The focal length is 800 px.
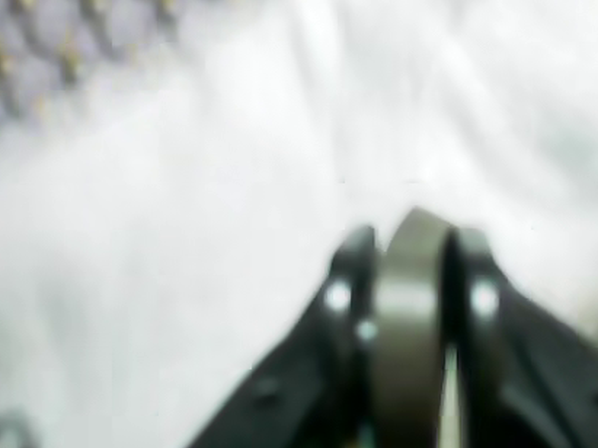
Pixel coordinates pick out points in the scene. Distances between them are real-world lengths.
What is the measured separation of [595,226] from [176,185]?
12.6 cm

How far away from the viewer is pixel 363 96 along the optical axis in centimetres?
25.0

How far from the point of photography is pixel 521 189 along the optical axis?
22.8 centimetres

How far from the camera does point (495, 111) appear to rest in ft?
0.778

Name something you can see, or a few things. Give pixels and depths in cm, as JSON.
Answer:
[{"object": "shirt", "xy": [325, 146], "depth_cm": 24.8}]

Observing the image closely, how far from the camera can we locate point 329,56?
25.7 cm

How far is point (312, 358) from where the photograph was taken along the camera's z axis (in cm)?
9.2

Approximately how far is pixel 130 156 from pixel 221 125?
3.0cm

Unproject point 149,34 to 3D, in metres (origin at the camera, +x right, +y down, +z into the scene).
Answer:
(-0.045, -0.059, 0.278)

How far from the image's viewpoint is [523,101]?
0.772 ft

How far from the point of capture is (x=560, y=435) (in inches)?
3.01

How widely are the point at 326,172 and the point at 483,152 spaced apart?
1.86 inches

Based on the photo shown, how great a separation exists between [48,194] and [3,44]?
60mm

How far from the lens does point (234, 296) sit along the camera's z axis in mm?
241

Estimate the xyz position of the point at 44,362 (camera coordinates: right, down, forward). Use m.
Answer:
(-0.073, 0.042, 0.247)
